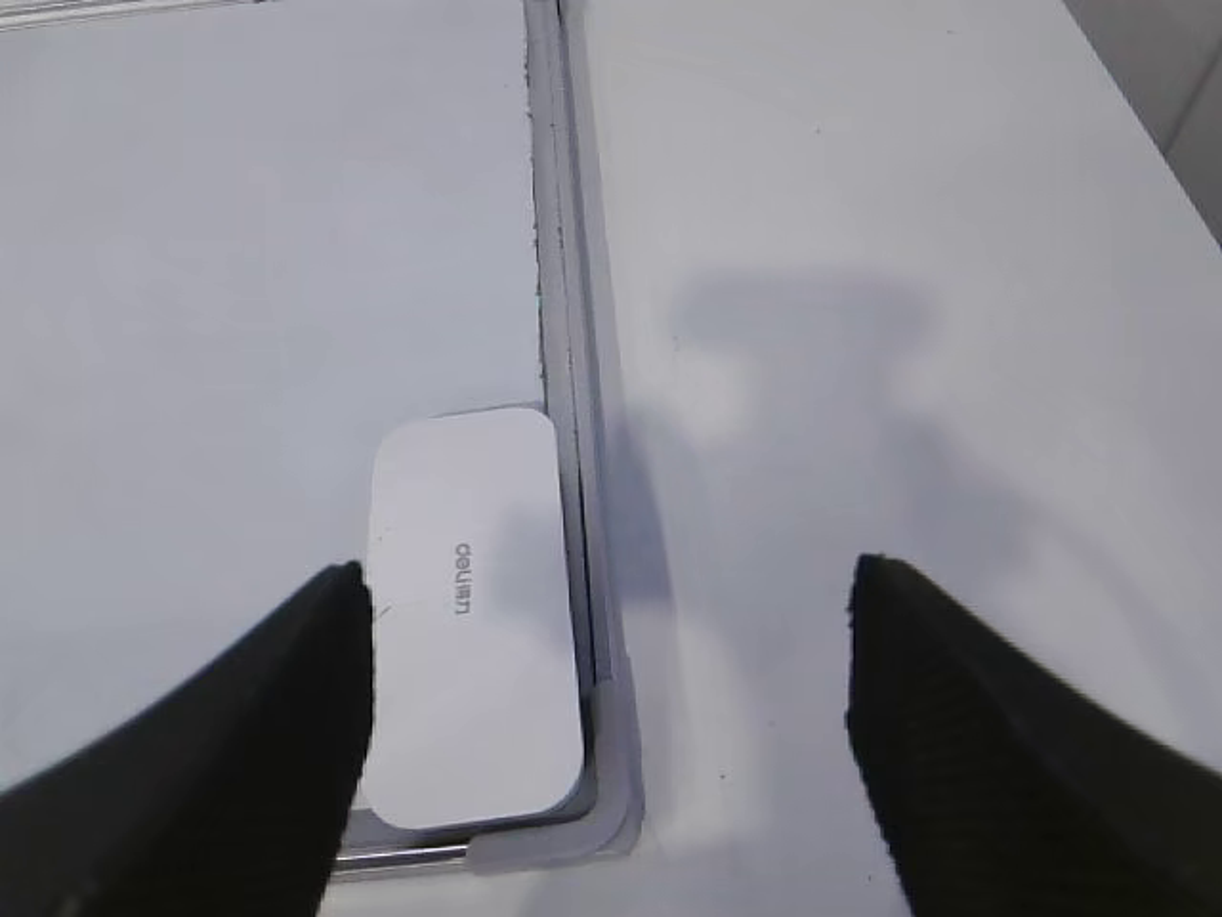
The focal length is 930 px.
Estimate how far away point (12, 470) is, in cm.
33.7
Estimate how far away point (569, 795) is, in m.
0.262
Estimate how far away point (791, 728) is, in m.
0.280
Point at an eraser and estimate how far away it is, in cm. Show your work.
Position in the image: (470, 610)
Edges: (441, 416), (475, 824)
Span in the image = √((475 - 441)² + (824 - 416)²) = 409 px
Actual span ≈ 14.0 cm
Distance = focal length × actual span / span in the image = 930 × 14.0 / 409 = 31.8 cm
